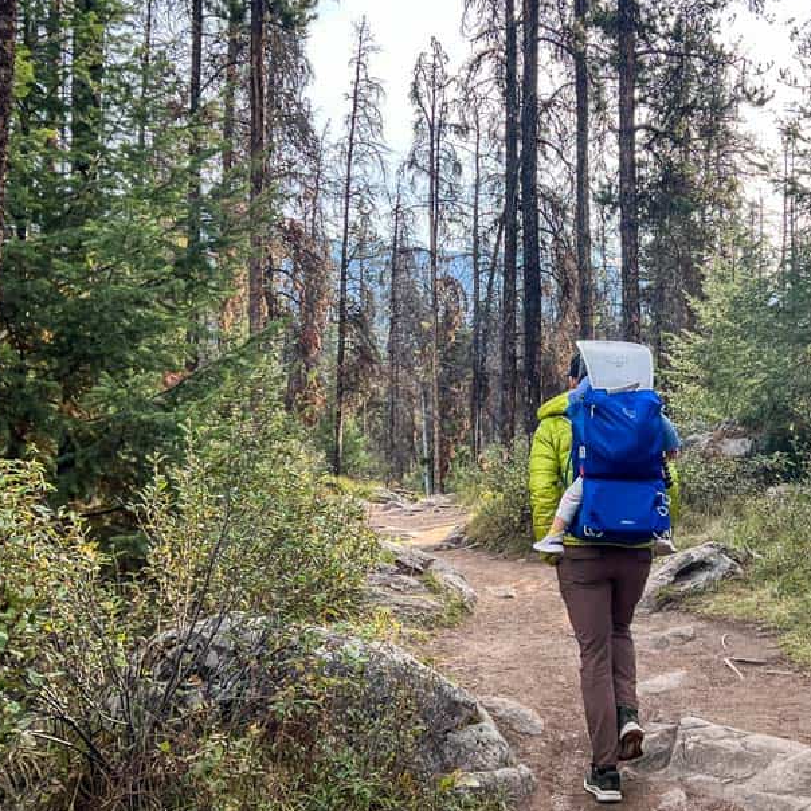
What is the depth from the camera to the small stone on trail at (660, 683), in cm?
598.0
